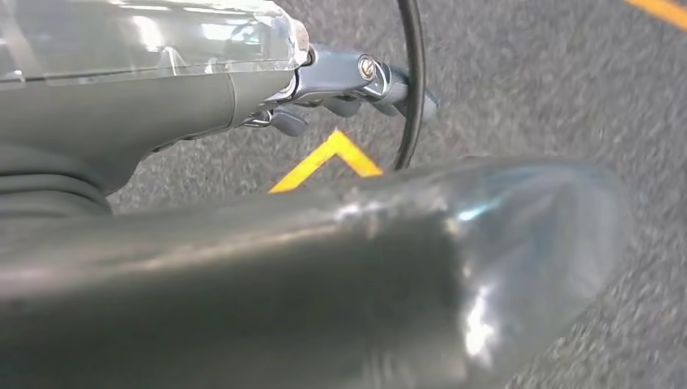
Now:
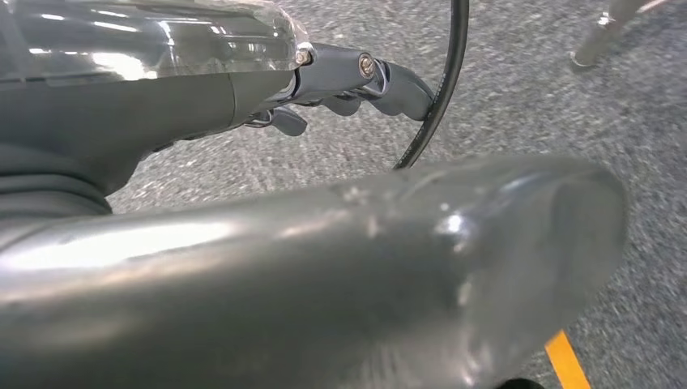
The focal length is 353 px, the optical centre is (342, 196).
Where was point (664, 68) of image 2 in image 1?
[616, 285]
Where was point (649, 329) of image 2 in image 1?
out of view
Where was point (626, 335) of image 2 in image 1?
out of view
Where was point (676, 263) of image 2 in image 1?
out of view
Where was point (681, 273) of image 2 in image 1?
out of view
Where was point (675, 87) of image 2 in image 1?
[619, 304]
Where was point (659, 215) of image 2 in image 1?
out of view
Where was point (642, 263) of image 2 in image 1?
out of view
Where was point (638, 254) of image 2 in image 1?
out of view
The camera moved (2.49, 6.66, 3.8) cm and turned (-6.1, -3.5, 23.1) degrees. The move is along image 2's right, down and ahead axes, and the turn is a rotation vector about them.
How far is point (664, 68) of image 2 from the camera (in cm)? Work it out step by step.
Same point in image 1: (616, 285)
Lens distortion: small
Corrected for the turn = (616, 285) rotated by (6.1, 3.5, -23.1) degrees = (657, 127)
Shift in y = 127 - 68 = 59 px
Pixels from centre = 127 - 196 = -69 px
Depth = (focal length * move down - pixels from centre * move ahead) / shift = (353 * 6.66 - (-69) * 3.8) / 59 = (2350.98 - (-262.2)) / 59 = 2613.18 / 59 = 44.3 cm
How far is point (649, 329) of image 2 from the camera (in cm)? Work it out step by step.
Same point in image 1: out of view, so can't triangulate
Estimated depth: about 43.8 cm
